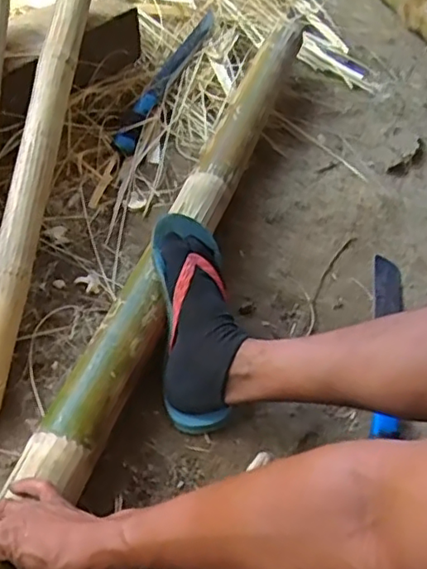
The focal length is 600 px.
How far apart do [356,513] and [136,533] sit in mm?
179

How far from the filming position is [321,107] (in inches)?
46.94

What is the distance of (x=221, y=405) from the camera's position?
67.8cm

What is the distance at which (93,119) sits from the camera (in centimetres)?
98.0

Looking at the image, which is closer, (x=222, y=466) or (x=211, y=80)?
(x=222, y=466)

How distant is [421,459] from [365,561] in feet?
0.225

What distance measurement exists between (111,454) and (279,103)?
75.5 cm

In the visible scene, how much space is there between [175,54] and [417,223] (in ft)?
1.774

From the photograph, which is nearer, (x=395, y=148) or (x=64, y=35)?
(x=64, y=35)

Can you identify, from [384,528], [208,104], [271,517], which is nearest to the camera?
[384,528]

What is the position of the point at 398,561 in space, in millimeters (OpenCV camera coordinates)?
(95, 143, 312)

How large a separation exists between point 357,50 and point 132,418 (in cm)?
104.5

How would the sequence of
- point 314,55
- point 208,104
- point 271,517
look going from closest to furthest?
1. point 271,517
2. point 208,104
3. point 314,55

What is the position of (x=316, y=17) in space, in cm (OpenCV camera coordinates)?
(23.0, -59.8, 136.0)

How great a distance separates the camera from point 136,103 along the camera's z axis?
3.352 ft

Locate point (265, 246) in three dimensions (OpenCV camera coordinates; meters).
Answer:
(0.080, -0.058, 0.935)

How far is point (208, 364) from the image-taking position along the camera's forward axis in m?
0.665

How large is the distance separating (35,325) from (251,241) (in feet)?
1.158

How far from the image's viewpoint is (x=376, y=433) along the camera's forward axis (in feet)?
2.509

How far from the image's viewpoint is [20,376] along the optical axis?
719mm

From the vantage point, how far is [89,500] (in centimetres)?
65.1

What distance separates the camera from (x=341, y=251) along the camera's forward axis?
0.982 m

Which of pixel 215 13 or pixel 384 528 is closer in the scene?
pixel 384 528
